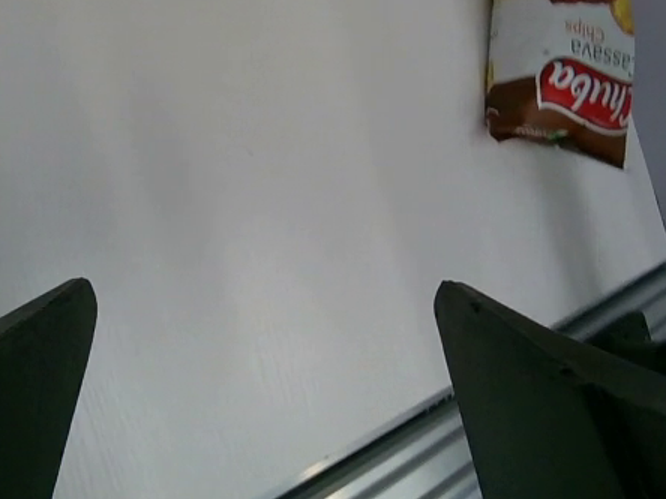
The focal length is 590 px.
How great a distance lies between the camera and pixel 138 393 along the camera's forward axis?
328 millimetres

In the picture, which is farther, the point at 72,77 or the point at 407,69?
the point at 407,69

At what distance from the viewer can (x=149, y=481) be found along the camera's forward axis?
1.071ft

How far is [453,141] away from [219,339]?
29.0 cm

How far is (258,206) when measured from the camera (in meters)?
0.395

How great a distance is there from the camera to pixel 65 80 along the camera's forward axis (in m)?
0.321

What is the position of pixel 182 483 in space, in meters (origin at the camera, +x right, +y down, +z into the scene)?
(-0.088, 0.136, 0.339)

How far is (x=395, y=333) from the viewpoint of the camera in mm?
459

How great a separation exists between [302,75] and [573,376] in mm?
379

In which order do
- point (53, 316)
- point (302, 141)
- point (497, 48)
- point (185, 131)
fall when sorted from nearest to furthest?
1. point (53, 316)
2. point (185, 131)
3. point (302, 141)
4. point (497, 48)

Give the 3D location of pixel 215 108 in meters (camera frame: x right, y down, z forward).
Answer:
(-0.079, -0.094, 0.382)

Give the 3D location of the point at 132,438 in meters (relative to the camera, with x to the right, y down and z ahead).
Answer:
(-0.112, 0.106, 0.323)

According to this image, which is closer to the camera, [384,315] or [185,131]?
[185,131]

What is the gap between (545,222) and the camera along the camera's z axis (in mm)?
608

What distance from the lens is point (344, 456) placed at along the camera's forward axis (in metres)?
0.414

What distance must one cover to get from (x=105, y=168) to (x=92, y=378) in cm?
12.0

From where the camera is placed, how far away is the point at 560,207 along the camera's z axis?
0.627 metres

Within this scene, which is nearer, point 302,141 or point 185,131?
point 185,131

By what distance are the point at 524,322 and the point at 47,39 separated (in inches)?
12.39

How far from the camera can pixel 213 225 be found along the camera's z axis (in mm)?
371

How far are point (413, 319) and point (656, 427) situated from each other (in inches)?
15.92

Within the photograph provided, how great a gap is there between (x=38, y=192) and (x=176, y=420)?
6.02 inches

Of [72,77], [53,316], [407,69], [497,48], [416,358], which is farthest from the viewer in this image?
[497,48]
